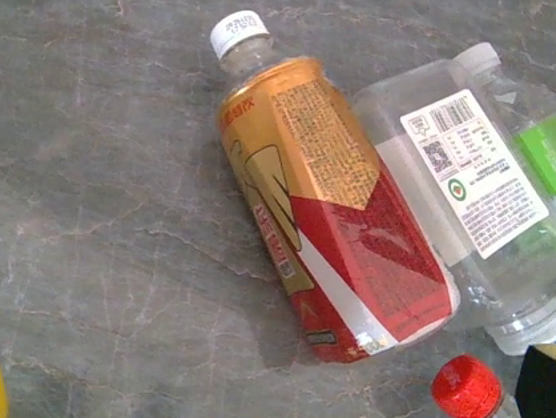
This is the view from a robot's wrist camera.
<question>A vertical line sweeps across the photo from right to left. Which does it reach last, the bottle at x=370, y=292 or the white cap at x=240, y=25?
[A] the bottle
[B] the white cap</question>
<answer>B</answer>
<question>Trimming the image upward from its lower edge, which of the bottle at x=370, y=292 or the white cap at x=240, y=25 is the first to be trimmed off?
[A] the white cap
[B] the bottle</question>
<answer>B</answer>
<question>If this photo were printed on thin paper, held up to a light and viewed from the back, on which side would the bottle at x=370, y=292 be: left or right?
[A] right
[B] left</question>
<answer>B</answer>
